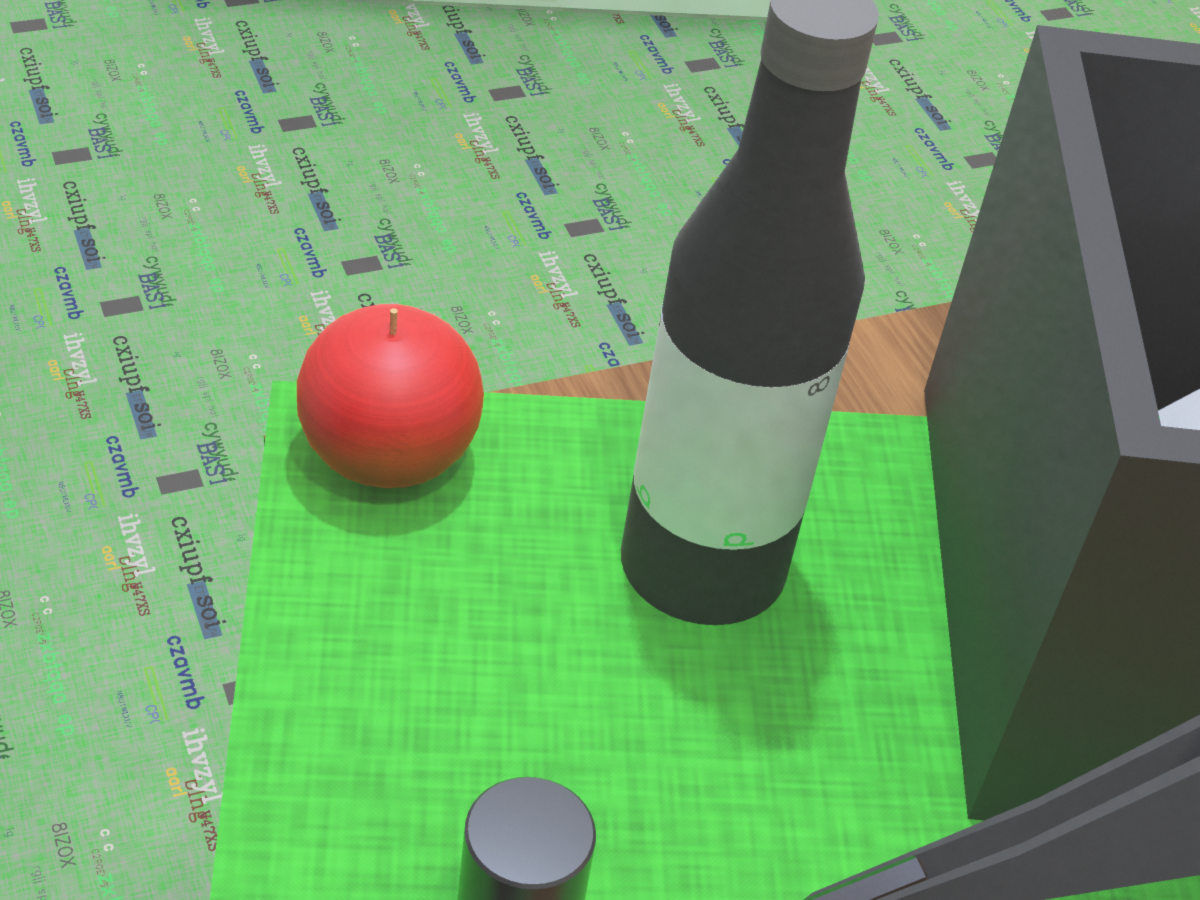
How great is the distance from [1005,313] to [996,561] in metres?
0.09

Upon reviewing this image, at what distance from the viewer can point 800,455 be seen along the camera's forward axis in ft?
2.11

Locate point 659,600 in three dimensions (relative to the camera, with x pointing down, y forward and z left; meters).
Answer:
(0.052, 0.692, -0.021)

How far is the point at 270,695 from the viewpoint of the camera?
2.141 ft

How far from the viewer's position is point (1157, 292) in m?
0.73

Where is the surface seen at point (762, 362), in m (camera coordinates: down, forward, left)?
(-0.026, 0.604, -0.049)

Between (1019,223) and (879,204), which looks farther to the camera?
(879,204)

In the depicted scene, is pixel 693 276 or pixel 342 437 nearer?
pixel 693 276

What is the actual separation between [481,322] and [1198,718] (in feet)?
5.74

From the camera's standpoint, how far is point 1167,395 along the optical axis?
767mm

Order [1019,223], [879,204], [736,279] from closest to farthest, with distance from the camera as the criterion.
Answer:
[736,279], [1019,223], [879,204]

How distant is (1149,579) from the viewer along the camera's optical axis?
1.841ft

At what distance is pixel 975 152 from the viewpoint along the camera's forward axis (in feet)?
8.06

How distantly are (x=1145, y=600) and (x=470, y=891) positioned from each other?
207mm

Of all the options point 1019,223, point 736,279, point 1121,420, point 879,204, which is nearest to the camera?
point 1121,420

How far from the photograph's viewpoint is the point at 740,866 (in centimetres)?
62.6

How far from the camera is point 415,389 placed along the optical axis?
0.68 metres

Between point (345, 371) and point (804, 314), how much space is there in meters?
0.17

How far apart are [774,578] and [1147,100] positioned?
204 millimetres

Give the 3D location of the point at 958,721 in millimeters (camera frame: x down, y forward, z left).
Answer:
(91, 674, -121)

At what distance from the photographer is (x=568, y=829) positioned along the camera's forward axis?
55.4cm

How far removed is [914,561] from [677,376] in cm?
14.8
